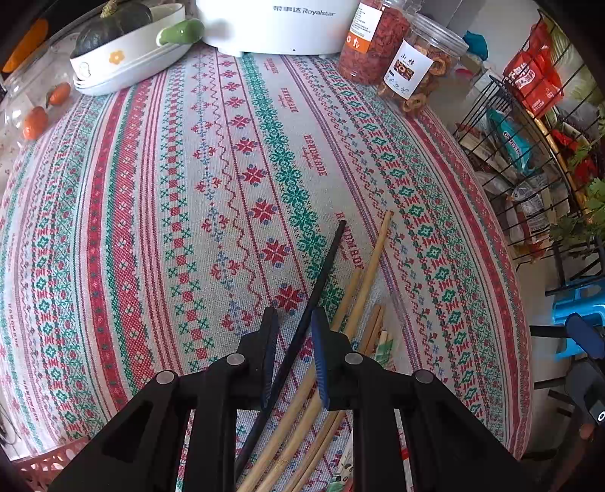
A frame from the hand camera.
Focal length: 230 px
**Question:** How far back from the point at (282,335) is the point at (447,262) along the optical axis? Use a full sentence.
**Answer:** The additional distance from the camera to the point at (447,262), beyond the point at (282,335), is 2.9 centimeters.

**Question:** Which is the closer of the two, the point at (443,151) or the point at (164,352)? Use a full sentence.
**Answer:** Comparing how far the point at (443,151) and the point at (164,352) are from the camera, the nearer is the point at (164,352).

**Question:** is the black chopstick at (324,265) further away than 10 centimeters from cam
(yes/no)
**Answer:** Yes

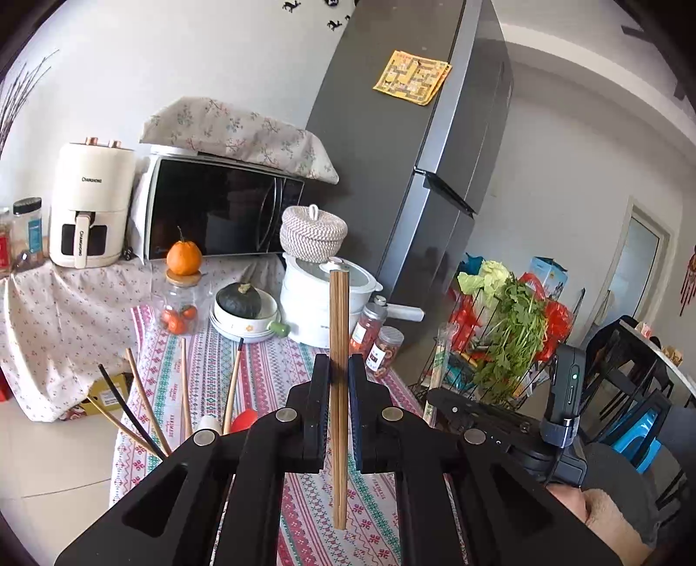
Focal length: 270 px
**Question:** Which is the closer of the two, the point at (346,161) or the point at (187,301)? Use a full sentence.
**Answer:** Comparing how far the point at (346,161) and the point at (187,301) are from the camera, the nearer is the point at (187,301).

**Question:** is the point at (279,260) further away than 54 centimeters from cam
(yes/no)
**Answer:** Yes

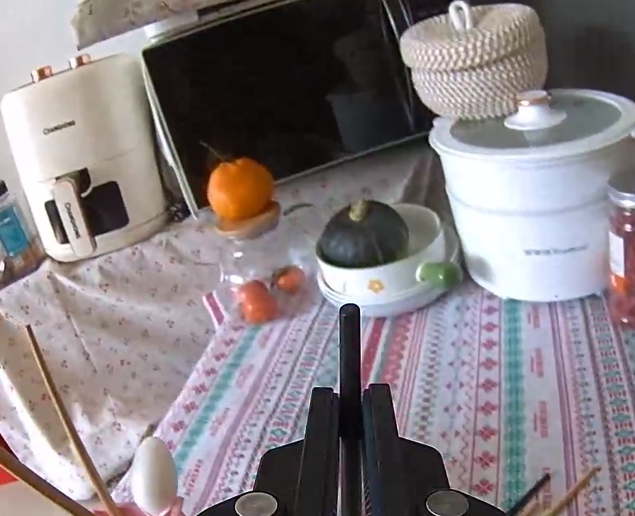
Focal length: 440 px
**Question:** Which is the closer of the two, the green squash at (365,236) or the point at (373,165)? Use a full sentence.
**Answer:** Comparing how far the green squash at (365,236) and the point at (373,165) are from the camera, the nearer is the green squash at (365,236).

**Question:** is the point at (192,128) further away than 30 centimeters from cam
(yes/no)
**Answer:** Yes

